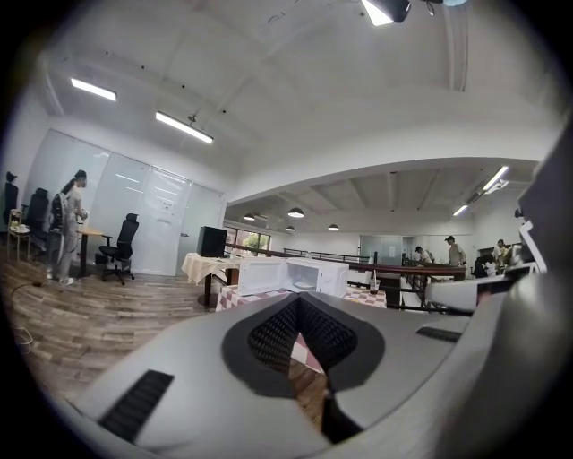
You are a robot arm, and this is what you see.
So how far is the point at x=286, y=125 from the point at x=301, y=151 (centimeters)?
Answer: Around 103.2 cm
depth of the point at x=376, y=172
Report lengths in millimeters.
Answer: Around 1415 mm
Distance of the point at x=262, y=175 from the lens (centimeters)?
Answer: Around 273.2 cm
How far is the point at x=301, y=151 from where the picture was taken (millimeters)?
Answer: Around 2124 mm
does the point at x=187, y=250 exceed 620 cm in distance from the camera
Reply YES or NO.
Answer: NO
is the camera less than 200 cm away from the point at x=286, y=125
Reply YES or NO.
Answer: NO
